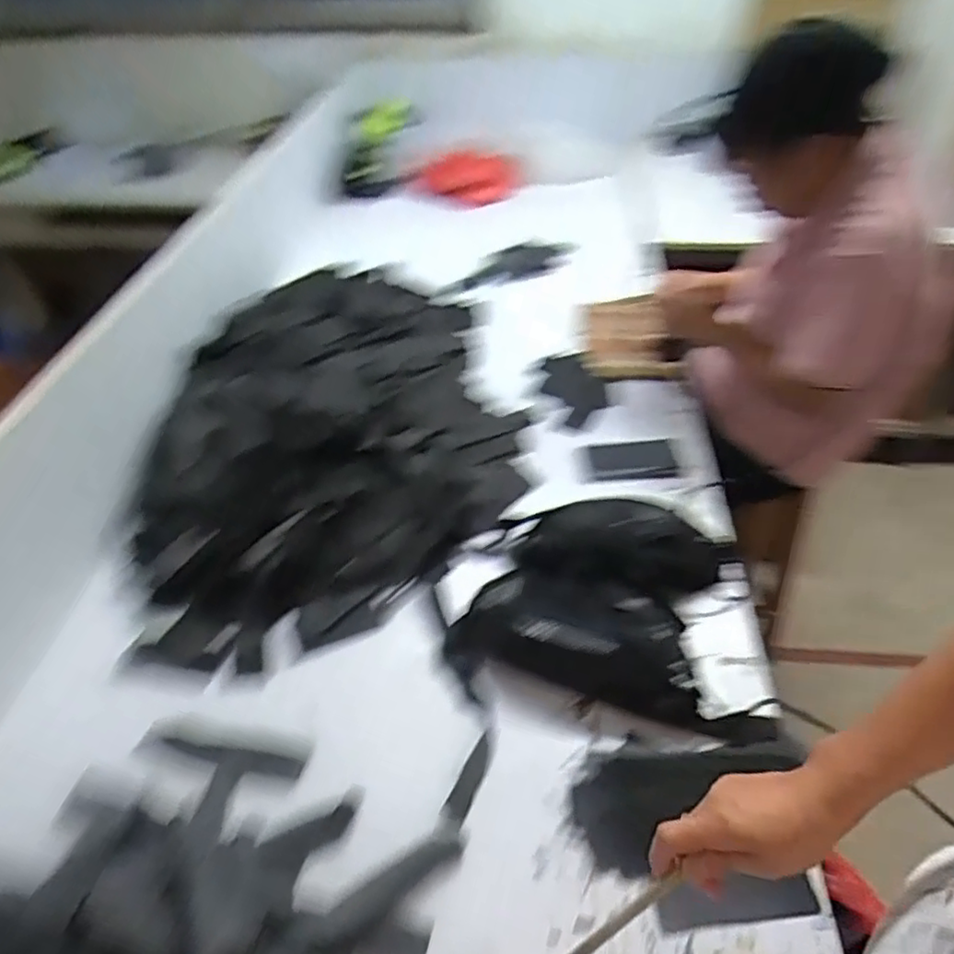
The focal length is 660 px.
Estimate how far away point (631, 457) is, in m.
1.068
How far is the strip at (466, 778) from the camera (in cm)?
68.1
